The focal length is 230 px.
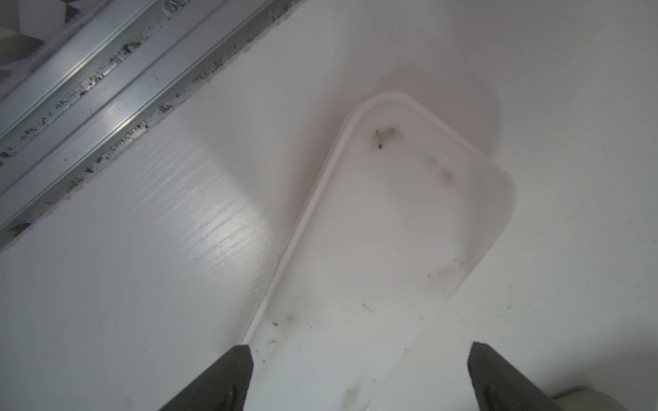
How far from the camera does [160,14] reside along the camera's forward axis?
102 mm

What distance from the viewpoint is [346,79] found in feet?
0.385

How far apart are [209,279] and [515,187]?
0.204 m

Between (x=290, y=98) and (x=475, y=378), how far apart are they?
0.449ft

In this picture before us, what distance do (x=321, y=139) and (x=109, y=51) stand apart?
102mm

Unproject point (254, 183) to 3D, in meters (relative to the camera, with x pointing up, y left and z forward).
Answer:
(0.014, 0.045, 0.127)

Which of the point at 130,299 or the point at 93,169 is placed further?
the point at 130,299

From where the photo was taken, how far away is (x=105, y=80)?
107 millimetres

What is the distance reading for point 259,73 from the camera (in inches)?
4.43

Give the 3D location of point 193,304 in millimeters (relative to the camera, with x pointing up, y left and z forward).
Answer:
(-57, 92, 148)

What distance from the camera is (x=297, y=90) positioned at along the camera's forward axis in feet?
0.381

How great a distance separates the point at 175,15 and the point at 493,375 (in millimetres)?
182

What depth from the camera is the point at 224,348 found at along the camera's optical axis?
16.4cm

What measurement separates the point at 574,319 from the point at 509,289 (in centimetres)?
10.2

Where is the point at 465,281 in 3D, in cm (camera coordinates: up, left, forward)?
(-5.1, -9.9, 17.7)

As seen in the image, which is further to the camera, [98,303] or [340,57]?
[98,303]

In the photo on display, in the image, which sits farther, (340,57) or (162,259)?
(162,259)

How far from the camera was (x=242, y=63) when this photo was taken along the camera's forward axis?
111 mm

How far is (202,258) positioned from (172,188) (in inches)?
1.62

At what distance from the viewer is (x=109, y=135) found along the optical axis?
0.371ft

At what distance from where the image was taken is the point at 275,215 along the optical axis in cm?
13.5
